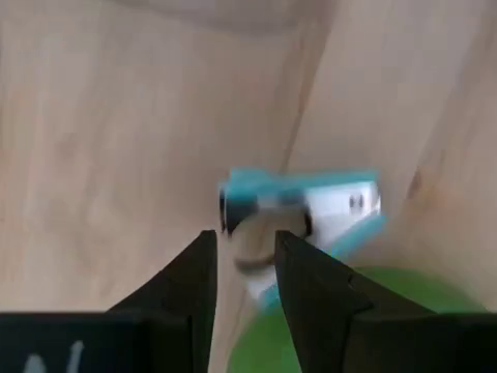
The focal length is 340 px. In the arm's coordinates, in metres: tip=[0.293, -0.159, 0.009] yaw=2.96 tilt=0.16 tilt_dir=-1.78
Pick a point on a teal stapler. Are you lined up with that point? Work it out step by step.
Teal stapler: at (304, 211)
Where the gripper would land: (245, 235)
Gap right in the image ~ 0.020 m
Gap up in the image ~ 0.011 m
Image right, in the arm's axes = (cos(yaw), sin(yaw)) = (cos(2.96), sin(2.96)) = (-0.984, 0.181)
Image up, in the arm's axes = (-sin(yaw), cos(yaw)) = (-0.181, -0.984)
Move = gap right * image right + gap up * image up = 0.020 * (-0.984, 0.181) + 0.011 * (-0.181, -0.984) = (-0.022, -0.007) m
Goal = tip + move = (0.293, -0.159) + (-0.022, -0.007) = (0.271, -0.166) m
Distance to move = sqrt((-0.022)**2 + (-0.007)**2) = 0.023 m
Lined up (within 0.02 m)? 0.023 >= 0.02, so no
